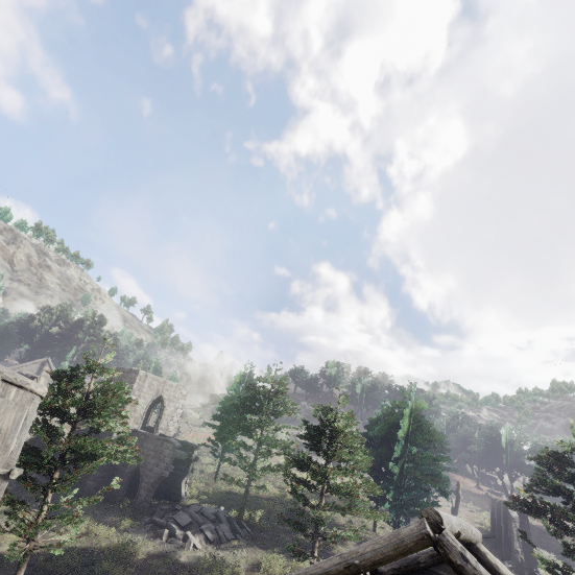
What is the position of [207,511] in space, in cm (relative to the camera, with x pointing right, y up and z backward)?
(-536, -1505, -2144)

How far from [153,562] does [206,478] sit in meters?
16.5

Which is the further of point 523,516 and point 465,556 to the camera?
point 523,516

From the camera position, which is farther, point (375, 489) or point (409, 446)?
point (409, 446)

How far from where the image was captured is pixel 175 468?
86.8 feet

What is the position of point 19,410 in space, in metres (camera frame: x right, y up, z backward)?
(-9.13, -4.26, -11.04)

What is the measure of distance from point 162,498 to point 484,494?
56.2 m

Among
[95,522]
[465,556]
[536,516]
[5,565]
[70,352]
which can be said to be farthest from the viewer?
[70,352]

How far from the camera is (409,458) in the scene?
939 inches

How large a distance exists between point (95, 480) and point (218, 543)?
11.5 meters

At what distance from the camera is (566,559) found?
34546mm

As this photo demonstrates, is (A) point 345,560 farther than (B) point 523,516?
No

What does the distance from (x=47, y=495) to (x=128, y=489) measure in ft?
50.6

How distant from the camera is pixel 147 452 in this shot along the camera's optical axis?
24.5 m

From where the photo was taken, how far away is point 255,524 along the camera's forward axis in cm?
2297

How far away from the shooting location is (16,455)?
10.8 meters

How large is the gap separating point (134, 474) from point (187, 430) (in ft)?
124

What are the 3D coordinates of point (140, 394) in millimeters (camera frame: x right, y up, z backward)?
(-12562, -9350, -27864)

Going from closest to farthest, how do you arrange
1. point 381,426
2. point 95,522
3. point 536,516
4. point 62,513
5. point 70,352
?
point 62,513
point 536,516
point 95,522
point 381,426
point 70,352

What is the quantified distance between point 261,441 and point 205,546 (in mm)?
6636

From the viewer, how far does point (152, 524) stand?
20.0 metres

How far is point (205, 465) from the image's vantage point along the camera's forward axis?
36.5 m

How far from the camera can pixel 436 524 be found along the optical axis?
6321 mm
